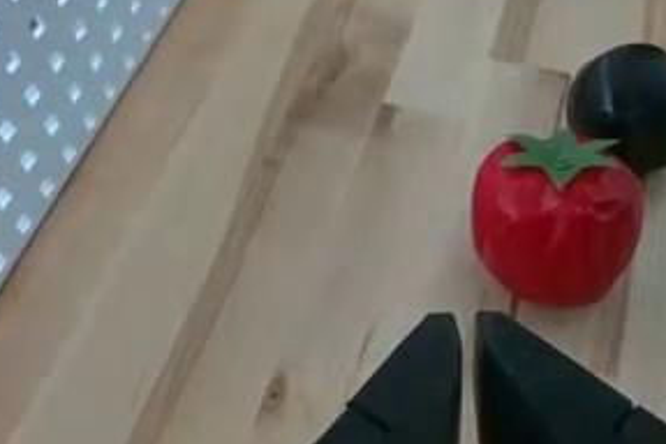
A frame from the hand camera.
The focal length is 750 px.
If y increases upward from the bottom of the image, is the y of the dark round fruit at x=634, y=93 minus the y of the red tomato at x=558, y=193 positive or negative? positive
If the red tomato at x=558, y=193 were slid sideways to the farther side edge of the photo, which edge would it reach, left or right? left
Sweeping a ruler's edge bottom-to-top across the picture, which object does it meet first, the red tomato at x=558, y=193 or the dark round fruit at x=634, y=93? the red tomato
